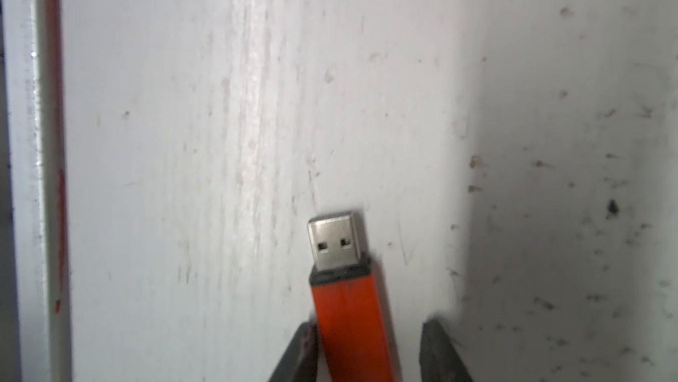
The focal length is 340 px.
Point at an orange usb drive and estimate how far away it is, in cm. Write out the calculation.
Location: (343, 281)
Endpoints: (317, 323), (381, 310)
Size in pixels = √((381 - 317)² + (323 - 310)²) = 65 px
Actual size ≈ 1.7 cm
Distance = focal length · actual size / size in pixels = 340 · 1.7 / 65 = 8.9 cm
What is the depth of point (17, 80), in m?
0.090
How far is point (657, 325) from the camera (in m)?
0.093
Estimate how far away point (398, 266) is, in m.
0.093
